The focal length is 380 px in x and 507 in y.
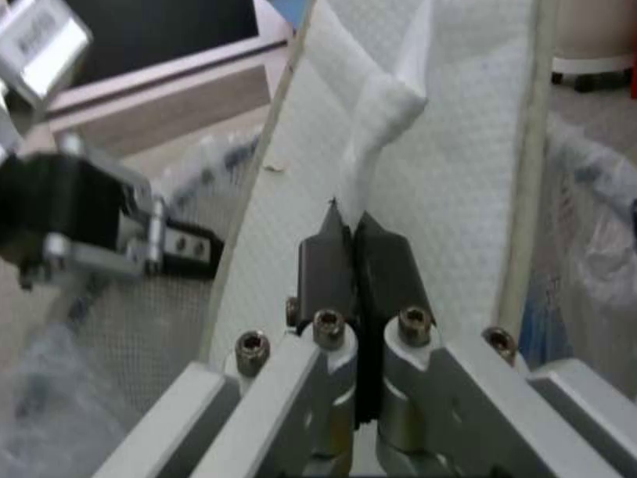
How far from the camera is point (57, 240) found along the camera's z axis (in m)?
0.143

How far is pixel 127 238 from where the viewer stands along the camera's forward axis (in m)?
0.170

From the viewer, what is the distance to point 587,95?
4.366 feet

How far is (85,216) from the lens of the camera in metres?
0.156

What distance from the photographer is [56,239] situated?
14.3cm

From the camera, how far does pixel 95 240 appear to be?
0.516ft

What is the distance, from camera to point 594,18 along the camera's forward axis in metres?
1.366

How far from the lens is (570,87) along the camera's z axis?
4.670ft
